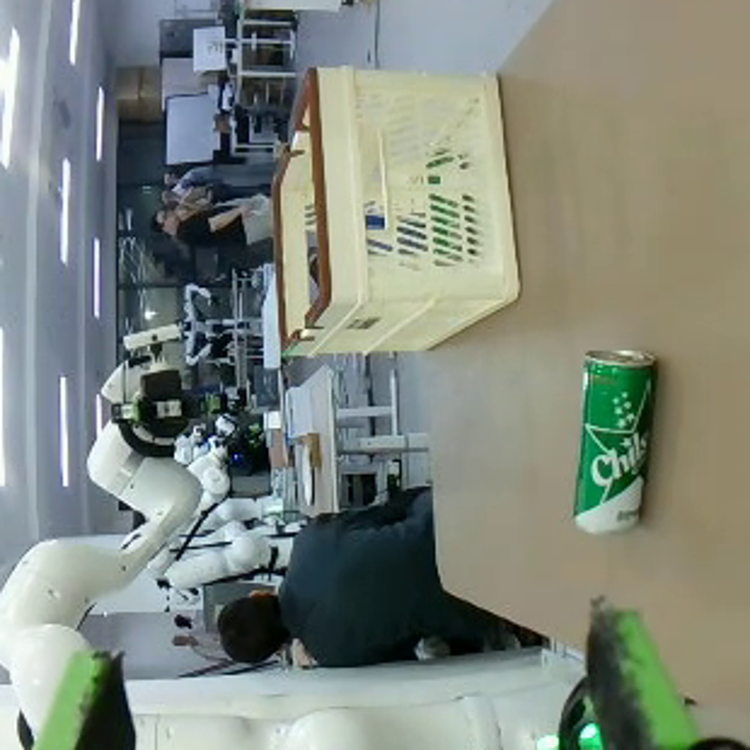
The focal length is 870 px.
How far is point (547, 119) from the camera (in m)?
0.780
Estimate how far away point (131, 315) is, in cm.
509.6
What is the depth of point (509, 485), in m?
0.934
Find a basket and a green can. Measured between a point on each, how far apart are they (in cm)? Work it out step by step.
Basket: pixel (393, 206), depth ≈ 85.0 cm
Green can: pixel (618, 378), depth ≈ 60.9 cm
Difference across the image ≈ 23.6 cm
Depth difference = 85.0 − 60.9 = 24.1 cm
Distance = √(difference across the image² + depth difference²) = √(23.6² + 24.1²) = 33.7 cm
